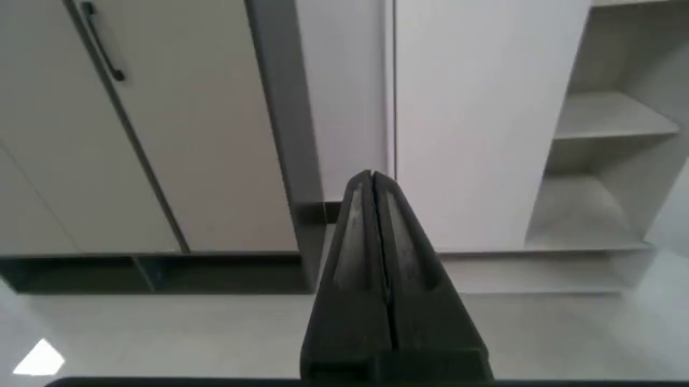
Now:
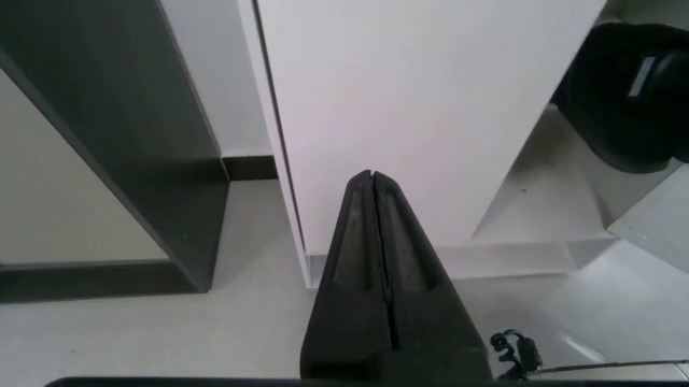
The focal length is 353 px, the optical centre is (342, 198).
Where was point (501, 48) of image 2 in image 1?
[524, 91]
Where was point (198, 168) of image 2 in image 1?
[314, 201]
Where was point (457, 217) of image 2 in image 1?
[511, 220]
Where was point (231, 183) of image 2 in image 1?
[328, 225]
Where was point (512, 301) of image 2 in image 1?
[571, 312]
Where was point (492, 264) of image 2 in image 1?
[548, 280]
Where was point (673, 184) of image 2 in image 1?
[679, 190]
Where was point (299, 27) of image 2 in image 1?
[413, 83]
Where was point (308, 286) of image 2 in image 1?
hidden
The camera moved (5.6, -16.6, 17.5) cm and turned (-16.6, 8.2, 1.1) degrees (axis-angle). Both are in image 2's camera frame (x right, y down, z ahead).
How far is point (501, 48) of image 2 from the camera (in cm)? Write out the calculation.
Same point in image 1: (524, 91)
Lens distortion: small
Corrected for the turn = (524, 91) rotated by (16.6, -8.2, -1.1) degrees = (481, -27)
Disparity in y = -27 − 48 = -75 px
Pixels from centre = -27 − 198 = -225 px
Depth = (focal length × move down − pixels from centre × move ahead) / disparity = (353 × (-16.6) − (-225) × 17.5) / (-75) = (-5859.8 − (-3937.5)) / (-75) = -1922.3 / (-75) = 25.6 cm
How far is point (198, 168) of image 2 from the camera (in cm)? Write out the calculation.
Same point in image 1: (314, 201)
Lens distortion: small
Corrected for the turn = (314, 201) rotated by (16.6, -8.2, -1.1) degrees = (259, 96)
Disparity in y = 96 − 168 = -72 px
Pixels from centre = 96 − 198 = -102 px
Depth = (focal length × move down − pixels from centre × move ahead) / disparity = (353 × (-16.6) − (-102) × 17.5) / (-72) = (-5859.8 − (-1785)) / (-72) = -4074.8 / (-72) = 56.6 cm
